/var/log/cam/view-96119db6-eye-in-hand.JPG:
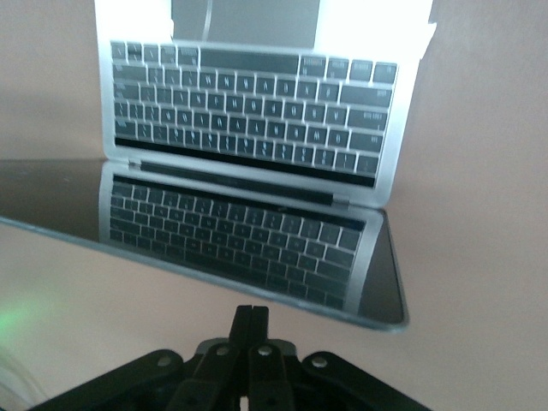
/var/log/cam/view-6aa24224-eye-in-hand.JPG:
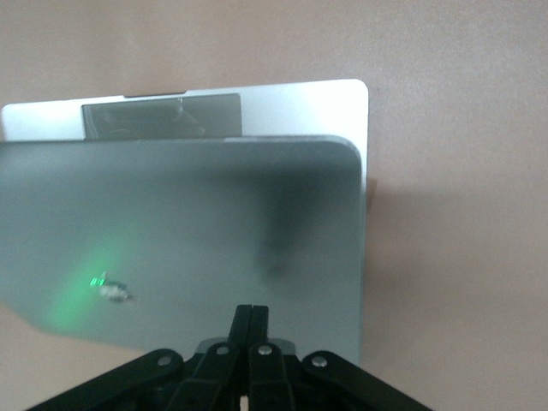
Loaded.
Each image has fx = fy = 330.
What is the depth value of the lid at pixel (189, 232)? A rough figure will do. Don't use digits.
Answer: twenty-one centimetres
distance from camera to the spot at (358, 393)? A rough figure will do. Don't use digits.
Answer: nine centimetres
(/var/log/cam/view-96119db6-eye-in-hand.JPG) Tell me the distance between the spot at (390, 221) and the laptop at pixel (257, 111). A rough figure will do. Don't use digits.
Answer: fifteen centimetres
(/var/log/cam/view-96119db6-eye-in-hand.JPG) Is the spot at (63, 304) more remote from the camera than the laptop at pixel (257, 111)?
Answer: yes
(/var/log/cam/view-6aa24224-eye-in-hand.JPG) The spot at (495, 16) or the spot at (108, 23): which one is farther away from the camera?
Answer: the spot at (108, 23)
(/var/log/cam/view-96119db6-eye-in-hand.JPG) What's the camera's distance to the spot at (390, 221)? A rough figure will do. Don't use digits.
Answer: thirty centimetres
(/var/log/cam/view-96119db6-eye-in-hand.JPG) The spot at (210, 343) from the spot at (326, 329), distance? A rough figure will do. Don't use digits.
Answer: twenty-four centimetres
